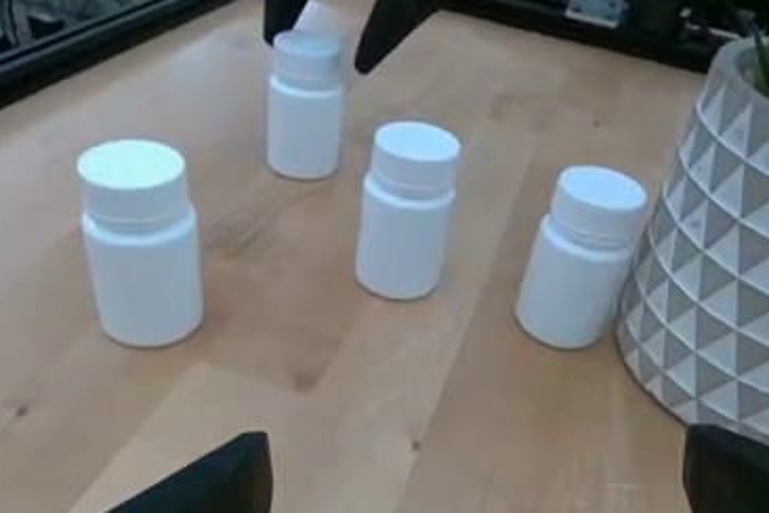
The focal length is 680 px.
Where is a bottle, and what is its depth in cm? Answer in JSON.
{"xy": [141, 238], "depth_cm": 23.6}
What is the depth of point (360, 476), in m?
0.23
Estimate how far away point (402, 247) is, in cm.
29.0
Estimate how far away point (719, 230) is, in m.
0.24
